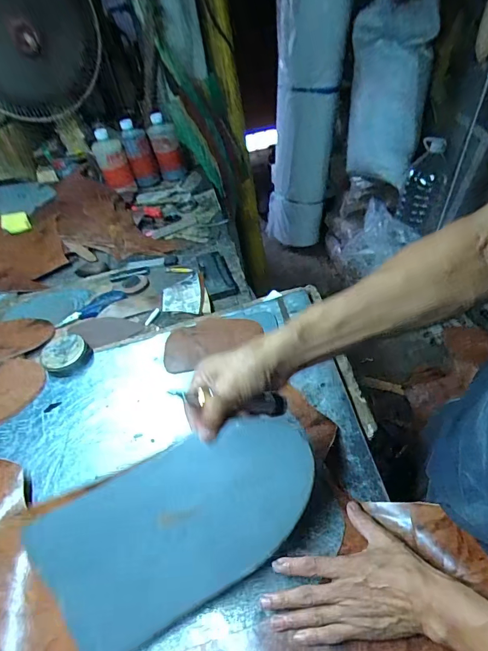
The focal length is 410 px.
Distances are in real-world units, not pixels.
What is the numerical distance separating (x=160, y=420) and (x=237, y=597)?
27.6cm

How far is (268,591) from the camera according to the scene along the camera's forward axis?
1.272 feet

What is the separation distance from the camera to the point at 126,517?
410 mm

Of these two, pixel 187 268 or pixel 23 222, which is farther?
pixel 23 222

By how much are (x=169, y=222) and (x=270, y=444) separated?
2.668ft

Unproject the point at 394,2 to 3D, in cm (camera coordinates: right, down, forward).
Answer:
(59.0, -119.5, 174.9)

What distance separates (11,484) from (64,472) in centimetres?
6.1

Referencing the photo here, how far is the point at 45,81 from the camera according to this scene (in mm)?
1250

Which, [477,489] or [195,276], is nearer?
[477,489]

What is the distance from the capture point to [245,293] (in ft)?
2.657

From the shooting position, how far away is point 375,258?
1.838 meters

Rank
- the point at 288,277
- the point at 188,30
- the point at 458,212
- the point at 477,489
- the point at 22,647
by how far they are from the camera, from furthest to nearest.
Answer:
the point at 288,277
the point at 458,212
the point at 188,30
the point at 22,647
the point at 477,489

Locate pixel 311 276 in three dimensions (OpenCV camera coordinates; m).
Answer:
(0.368, -0.238, 2.208)

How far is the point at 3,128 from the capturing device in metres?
1.216

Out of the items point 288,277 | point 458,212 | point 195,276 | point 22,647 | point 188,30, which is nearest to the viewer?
point 22,647

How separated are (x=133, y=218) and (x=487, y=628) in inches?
41.75

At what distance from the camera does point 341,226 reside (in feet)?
7.200

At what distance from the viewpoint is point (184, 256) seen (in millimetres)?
946

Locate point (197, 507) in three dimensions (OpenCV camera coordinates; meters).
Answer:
(-0.048, 0.192, 0.403)

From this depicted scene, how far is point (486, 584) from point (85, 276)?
922mm

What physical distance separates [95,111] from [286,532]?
1.408 meters

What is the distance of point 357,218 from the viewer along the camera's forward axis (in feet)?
6.739

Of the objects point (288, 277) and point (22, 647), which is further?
point (288, 277)
